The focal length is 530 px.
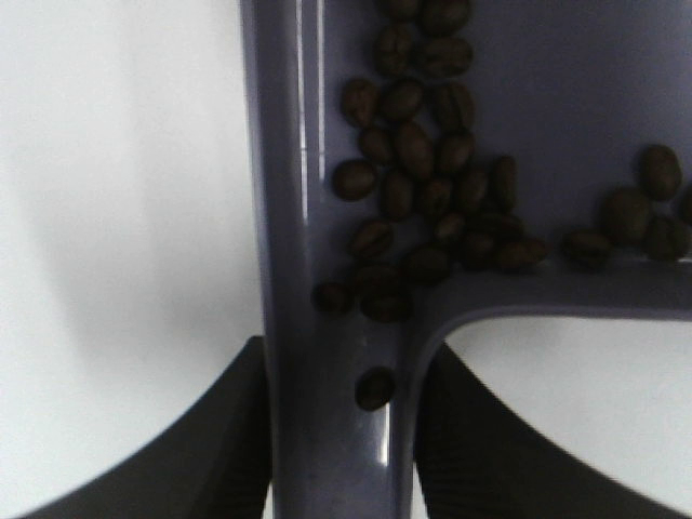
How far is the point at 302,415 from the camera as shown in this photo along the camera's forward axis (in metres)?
0.144

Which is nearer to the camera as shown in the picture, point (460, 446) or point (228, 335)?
point (460, 446)

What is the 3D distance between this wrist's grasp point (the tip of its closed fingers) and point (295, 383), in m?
0.025

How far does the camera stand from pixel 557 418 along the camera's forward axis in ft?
0.446

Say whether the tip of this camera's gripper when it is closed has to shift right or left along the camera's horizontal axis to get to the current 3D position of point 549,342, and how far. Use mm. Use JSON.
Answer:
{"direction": "right", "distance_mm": 49}

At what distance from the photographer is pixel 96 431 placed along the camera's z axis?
15.4 centimetres

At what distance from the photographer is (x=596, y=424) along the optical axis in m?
0.135

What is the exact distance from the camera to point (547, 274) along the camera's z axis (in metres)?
0.129

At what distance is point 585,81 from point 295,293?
8.4cm

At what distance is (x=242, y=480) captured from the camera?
8.3 cm

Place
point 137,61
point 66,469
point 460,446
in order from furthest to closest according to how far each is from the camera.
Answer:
point 66,469
point 137,61
point 460,446

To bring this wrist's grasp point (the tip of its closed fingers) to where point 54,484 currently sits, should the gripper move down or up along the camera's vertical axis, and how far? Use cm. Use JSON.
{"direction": "down", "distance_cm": 4.3}

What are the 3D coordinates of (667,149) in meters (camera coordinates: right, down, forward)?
(0.074, -0.020, 0.124)

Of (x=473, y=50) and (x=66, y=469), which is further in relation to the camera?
(x=66, y=469)

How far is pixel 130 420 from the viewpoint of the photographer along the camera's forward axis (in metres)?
0.151

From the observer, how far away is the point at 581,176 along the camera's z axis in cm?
12.7

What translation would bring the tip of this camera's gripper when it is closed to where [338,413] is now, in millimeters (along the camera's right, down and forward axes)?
(-1, 16, 24)

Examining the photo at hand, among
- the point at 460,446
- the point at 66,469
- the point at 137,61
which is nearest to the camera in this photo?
the point at 460,446

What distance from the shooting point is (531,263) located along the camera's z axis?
0.126 metres

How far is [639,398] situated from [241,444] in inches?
3.98

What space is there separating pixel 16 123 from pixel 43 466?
0.337 feet

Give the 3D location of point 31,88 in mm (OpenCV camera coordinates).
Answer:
(-69, -33, 119)

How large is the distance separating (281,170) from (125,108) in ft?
0.120

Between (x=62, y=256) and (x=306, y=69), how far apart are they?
7.6 cm

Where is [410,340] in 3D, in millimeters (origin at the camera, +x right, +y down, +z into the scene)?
(17, 26, 134)

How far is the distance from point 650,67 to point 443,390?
86mm

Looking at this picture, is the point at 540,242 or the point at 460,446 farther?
the point at 540,242
